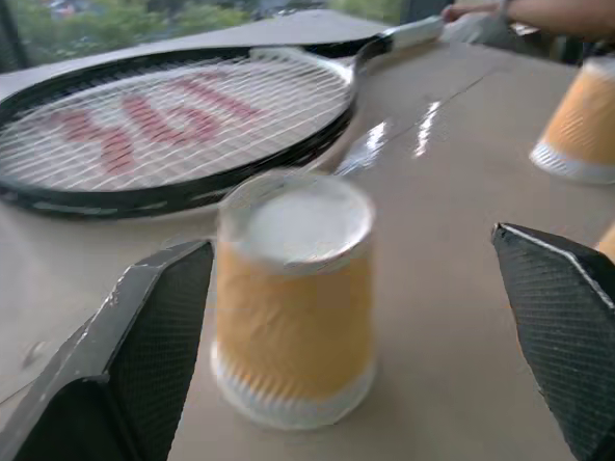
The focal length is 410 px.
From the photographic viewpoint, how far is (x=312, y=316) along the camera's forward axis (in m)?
0.133

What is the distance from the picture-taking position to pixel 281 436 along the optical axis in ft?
0.485

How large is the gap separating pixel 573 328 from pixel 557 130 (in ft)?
0.926

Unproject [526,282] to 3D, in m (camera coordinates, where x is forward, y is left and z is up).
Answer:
(0.086, -0.047, -0.011)

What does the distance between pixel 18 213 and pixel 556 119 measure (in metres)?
0.369

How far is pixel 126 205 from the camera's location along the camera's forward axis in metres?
0.222

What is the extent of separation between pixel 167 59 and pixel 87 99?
0.085m

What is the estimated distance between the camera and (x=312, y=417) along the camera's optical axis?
5.96 inches

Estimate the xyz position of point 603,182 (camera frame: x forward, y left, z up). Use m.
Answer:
(0.283, -0.211, 0.034)

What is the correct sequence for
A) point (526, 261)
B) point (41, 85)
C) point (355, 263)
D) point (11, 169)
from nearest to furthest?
point (526, 261), point (355, 263), point (11, 169), point (41, 85)

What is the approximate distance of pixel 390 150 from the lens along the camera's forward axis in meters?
0.312

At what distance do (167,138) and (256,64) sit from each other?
0.150 meters

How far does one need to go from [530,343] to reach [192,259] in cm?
7.2

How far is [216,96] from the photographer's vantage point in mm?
353

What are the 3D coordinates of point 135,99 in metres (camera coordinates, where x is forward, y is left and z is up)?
(0.354, 0.148, 0.114)

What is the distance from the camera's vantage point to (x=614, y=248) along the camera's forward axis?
0.659 feet

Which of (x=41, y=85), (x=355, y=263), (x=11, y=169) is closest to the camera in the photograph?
(x=355, y=263)

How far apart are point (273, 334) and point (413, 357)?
69mm

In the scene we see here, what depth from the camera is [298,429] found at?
0.490 ft

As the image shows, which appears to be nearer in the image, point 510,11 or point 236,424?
point 236,424

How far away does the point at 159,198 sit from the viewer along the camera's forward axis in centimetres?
22.4

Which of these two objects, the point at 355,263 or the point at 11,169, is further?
the point at 11,169

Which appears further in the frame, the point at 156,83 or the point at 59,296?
the point at 156,83
